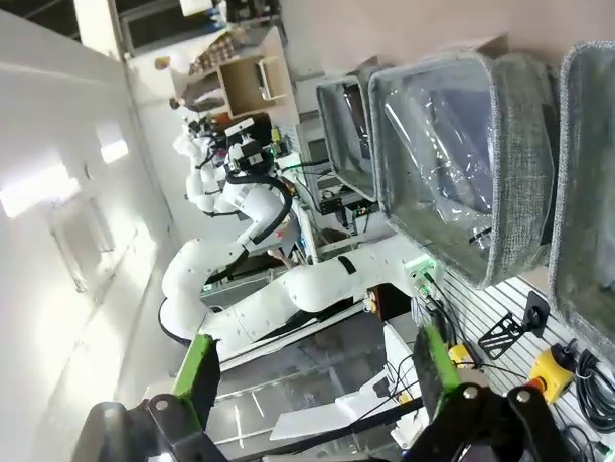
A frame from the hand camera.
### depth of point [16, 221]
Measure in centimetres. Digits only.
173

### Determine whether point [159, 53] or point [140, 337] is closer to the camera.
point [140, 337]

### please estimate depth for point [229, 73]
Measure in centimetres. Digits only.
238

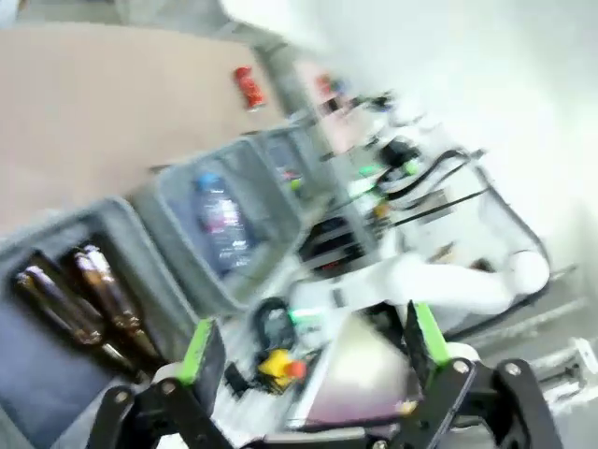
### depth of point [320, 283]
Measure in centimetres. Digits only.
99

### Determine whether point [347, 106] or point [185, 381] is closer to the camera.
point [185, 381]

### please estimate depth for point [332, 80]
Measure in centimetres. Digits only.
251

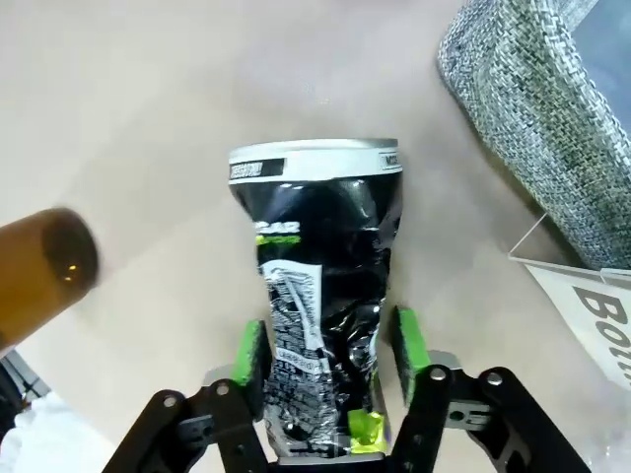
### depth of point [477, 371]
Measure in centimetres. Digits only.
16

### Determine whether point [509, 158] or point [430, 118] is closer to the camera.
point [509, 158]

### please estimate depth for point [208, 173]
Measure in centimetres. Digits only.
15

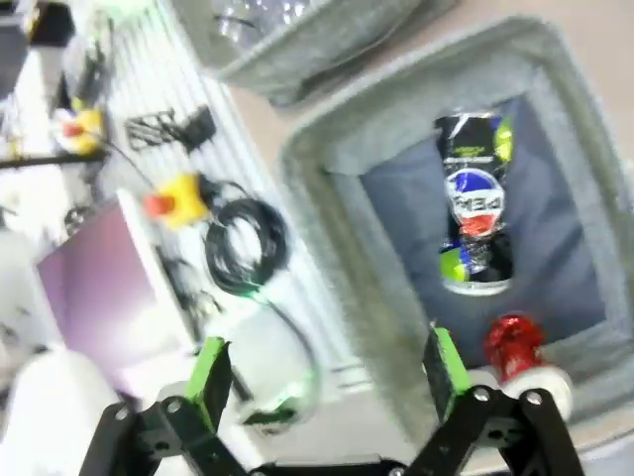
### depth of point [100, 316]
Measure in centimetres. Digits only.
64

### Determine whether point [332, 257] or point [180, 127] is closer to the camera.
point [332, 257]

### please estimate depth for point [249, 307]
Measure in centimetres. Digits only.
55

